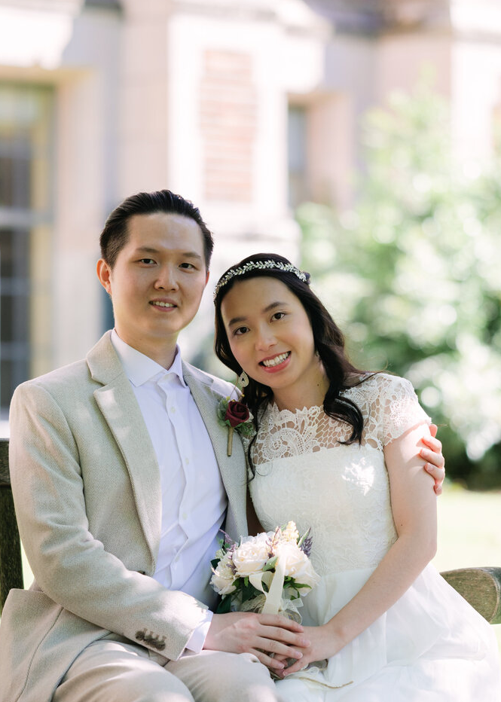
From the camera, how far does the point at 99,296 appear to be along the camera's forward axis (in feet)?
45.5

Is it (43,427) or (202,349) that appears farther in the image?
(202,349)

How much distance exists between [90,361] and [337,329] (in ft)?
2.20

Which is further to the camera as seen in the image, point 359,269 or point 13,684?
point 359,269

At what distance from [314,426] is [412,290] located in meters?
9.22

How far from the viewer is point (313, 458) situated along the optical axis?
13.8ft

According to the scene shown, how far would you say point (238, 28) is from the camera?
1379 cm

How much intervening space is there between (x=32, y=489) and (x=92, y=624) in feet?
1.09

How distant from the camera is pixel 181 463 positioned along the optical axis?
163 inches

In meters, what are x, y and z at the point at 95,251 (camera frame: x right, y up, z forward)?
(-1.21, 0.78, 13.77)

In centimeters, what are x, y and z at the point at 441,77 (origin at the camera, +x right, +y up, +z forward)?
(164, 233, 1507)

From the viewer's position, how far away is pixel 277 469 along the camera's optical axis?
13.9 feet

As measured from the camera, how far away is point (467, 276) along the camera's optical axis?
13725mm

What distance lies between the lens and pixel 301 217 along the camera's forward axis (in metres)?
14.6

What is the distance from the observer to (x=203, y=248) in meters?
4.22

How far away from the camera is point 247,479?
4283mm

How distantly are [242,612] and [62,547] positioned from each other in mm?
434

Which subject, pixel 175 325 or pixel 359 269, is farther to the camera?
pixel 359 269

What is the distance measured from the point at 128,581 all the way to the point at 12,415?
0.55m

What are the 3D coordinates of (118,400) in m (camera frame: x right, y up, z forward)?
(-0.31, -0.11, 4.06)

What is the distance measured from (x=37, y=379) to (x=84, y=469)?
24 cm
